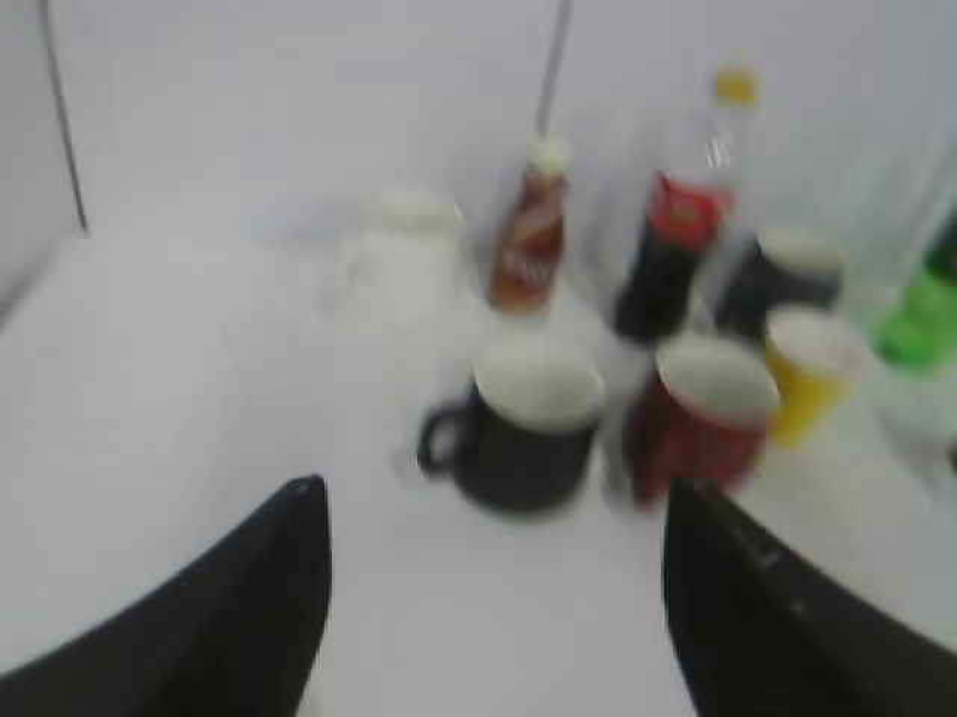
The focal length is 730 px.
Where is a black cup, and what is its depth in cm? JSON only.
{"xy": [524, 426], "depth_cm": 40.4}
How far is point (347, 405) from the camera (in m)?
0.52
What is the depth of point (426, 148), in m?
0.64
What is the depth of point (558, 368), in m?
0.47
